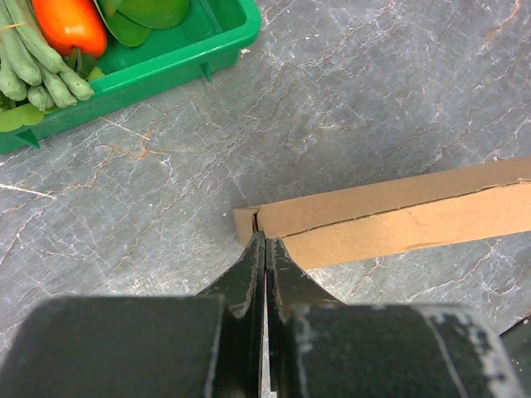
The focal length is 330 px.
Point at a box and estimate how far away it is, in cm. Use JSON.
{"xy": [478, 202], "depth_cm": 16.4}
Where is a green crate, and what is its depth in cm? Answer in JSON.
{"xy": [203, 46], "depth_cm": 23.6}
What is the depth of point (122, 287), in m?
0.26
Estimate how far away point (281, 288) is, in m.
0.08
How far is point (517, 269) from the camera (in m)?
0.32
